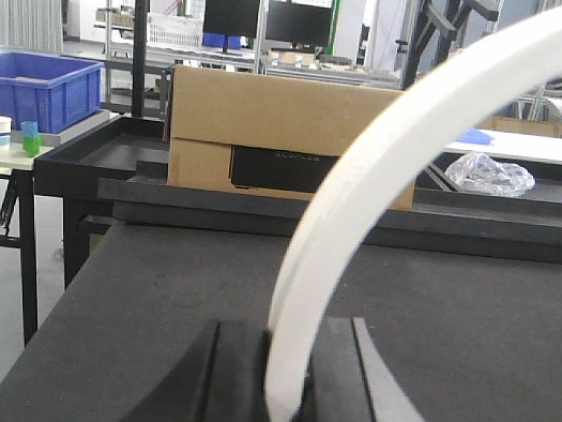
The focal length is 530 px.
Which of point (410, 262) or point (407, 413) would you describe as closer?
point (407, 413)

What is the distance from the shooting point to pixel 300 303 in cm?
8.8

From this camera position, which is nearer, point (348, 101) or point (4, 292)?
point (348, 101)

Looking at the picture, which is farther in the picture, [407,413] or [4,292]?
[4,292]

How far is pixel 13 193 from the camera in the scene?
1430 millimetres

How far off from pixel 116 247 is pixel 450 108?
2.795 feet

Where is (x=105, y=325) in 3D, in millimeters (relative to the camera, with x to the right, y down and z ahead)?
(-222, 144, 672)

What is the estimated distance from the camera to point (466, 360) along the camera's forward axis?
69.4 centimetres

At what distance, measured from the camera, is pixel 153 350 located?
63.3cm

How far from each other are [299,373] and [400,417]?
1.8 cm

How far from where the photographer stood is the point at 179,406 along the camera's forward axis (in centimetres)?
7.9

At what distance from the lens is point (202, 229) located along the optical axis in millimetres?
975

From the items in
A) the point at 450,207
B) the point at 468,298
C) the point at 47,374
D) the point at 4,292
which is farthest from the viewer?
the point at 4,292

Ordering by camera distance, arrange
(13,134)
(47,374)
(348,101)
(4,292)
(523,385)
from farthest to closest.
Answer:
(4,292) → (13,134) → (348,101) → (523,385) → (47,374)

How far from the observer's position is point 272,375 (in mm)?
88

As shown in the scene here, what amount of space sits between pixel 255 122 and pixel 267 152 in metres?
0.058

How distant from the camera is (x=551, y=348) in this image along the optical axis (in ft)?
2.441

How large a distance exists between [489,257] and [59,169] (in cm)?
100.1

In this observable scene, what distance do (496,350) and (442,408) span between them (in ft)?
0.540

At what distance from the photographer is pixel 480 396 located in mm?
628

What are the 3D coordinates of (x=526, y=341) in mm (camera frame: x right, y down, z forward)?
(344, 183, 754)

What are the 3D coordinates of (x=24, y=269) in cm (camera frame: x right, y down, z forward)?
(-71.6, 16.3, 147.8)

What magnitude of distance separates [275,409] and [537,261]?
3.456 feet
